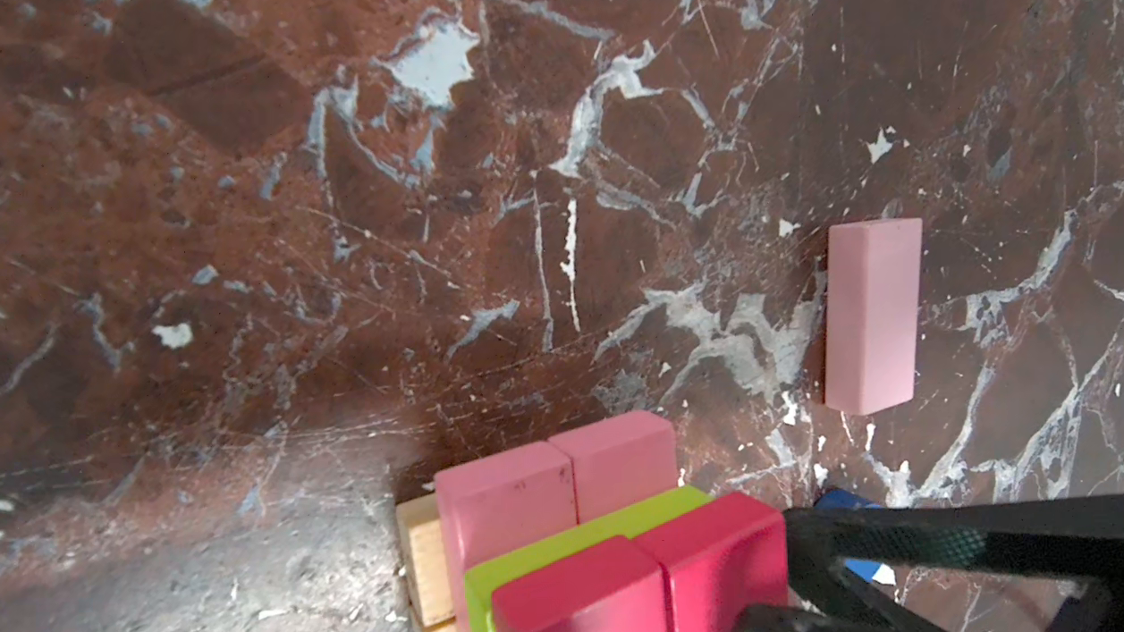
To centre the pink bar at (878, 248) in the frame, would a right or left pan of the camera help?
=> right
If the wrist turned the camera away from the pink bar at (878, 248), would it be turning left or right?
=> left
